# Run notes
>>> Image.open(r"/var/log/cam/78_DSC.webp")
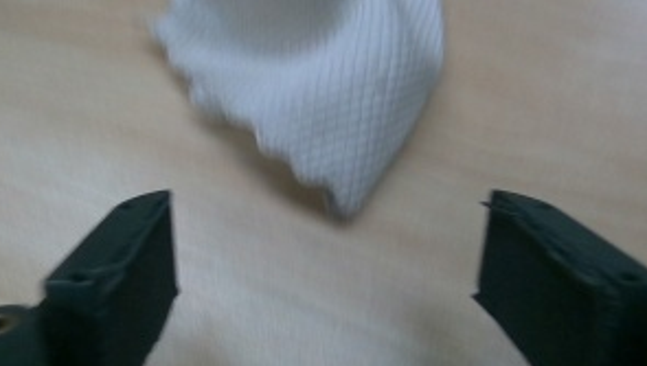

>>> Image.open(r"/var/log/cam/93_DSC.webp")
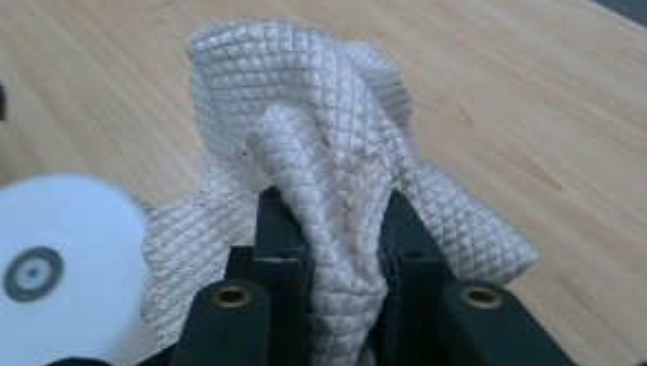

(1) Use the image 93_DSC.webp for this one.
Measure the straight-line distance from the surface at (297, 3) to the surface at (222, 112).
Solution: 32.0 centimetres
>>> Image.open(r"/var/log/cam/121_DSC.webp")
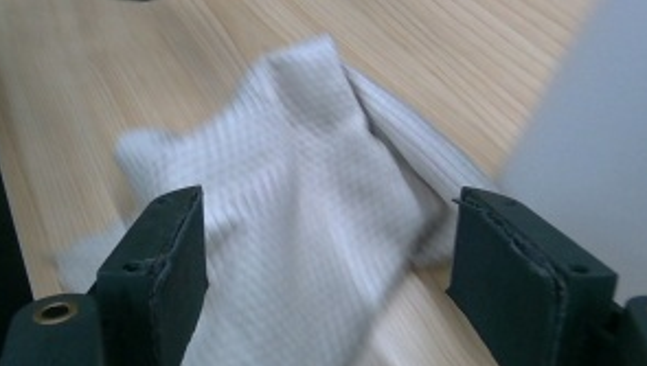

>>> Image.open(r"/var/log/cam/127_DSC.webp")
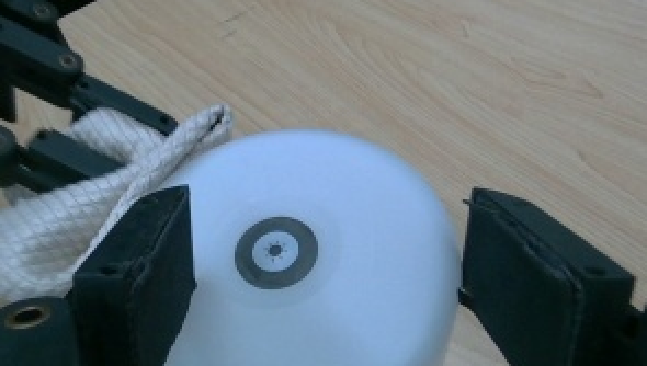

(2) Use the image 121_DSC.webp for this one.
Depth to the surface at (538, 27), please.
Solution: 24.1 centimetres
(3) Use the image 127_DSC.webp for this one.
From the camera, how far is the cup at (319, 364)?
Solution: 7.9 centimetres
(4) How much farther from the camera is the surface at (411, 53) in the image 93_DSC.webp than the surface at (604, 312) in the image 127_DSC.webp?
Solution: 31.4 centimetres
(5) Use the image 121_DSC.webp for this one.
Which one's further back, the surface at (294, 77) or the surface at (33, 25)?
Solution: The surface at (33, 25)
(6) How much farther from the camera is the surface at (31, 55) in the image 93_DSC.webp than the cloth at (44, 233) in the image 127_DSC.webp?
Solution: 26.0 centimetres
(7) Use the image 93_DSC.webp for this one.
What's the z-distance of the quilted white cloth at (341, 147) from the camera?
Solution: 9.5 centimetres
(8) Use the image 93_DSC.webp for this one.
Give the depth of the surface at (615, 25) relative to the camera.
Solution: 40.3 centimetres
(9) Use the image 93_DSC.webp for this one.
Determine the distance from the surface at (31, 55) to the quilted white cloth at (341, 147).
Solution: 39.0 centimetres
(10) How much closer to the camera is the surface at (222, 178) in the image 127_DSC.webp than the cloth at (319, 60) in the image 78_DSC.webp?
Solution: 4.0 centimetres
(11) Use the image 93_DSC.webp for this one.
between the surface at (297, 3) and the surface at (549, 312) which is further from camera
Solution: The surface at (297, 3)
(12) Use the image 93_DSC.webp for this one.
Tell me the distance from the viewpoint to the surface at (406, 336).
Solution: 7.7 centimetres
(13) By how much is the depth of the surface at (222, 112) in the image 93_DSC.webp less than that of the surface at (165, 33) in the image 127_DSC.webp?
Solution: 27.7 centimetres
